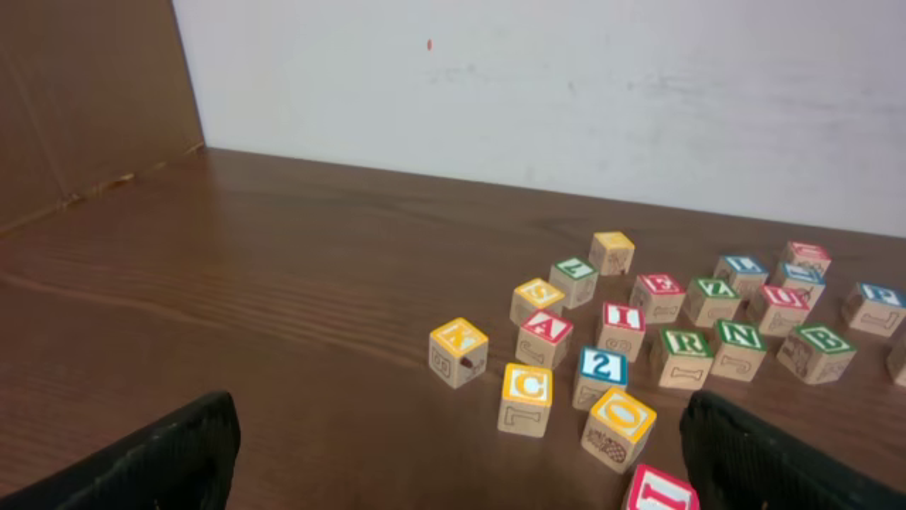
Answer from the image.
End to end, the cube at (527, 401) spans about 40 mm.
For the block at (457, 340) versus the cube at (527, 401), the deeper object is the block.
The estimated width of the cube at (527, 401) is 28 mm.
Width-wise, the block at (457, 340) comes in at 42 mm.
